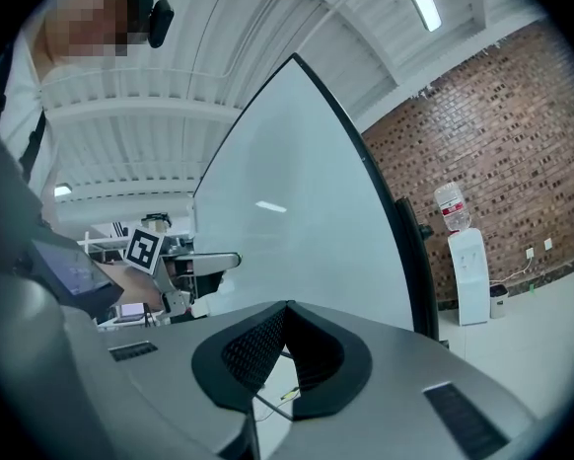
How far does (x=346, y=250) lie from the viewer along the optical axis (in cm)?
27.9

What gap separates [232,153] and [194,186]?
276.5 centimetres

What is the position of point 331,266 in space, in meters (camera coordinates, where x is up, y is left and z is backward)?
(-0.076, -0.094, -0.302)

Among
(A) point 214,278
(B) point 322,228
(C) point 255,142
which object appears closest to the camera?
(A) point 214,278

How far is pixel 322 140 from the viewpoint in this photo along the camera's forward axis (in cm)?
30.1

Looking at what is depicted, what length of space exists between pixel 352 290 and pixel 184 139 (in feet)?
8.53

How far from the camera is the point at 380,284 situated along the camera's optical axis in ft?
0.77

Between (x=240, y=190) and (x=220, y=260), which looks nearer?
(x=220, y=260)

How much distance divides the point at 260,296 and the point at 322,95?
0.61 metres

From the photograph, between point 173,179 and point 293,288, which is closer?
point 293,288

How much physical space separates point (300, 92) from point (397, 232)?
1.446 feet

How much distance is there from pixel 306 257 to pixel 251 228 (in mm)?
234

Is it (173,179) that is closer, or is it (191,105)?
(191,105)

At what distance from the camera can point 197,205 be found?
0.97m

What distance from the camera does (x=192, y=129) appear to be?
1618 mm

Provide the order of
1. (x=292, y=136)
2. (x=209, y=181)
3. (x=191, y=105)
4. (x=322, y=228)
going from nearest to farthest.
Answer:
(x=322, y=228)
(x=292, y=136)
(x=209, y=181)
(x=191, y=105)

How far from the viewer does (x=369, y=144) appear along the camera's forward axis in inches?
71.24

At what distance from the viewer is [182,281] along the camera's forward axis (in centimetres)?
20.6

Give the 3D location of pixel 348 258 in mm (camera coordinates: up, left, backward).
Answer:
(-56, -120, -276)

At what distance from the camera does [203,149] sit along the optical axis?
2.03 meters

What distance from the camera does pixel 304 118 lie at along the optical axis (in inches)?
12.99

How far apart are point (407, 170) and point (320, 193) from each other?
6.454 feet

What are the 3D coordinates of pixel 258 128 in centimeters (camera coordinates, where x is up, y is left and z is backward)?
(35.7, 10.1, -45.9)
